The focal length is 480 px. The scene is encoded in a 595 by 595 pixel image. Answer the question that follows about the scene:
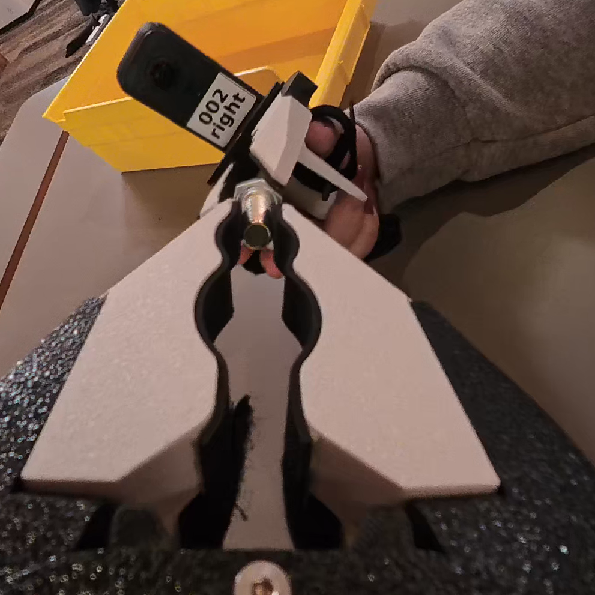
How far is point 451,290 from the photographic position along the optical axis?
0.31m

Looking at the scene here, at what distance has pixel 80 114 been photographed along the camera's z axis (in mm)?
439

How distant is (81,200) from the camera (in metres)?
0.55

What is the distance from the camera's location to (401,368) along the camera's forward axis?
8.4 centimetres

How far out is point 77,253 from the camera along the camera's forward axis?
495mm

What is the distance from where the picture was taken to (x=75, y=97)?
1.577ft

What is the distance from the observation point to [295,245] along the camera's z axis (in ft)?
0.37

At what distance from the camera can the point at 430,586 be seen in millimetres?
55

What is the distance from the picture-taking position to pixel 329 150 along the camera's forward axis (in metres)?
0.24
